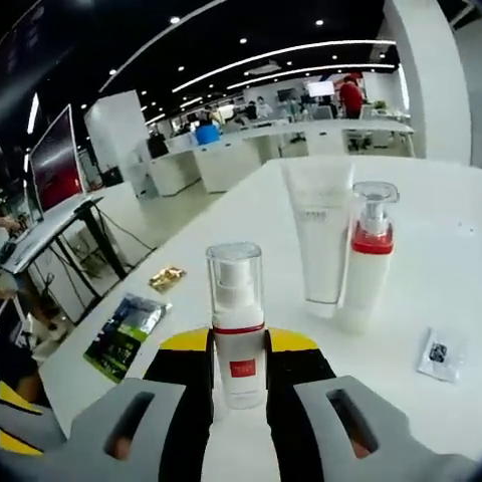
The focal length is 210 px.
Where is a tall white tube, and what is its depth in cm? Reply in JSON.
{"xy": [318, 181], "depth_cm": 15.6}
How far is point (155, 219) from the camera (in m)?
2.819
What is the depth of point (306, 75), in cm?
426.2
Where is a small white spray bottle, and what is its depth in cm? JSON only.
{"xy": [233, 263], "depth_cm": 9.6}
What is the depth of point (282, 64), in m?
4.157
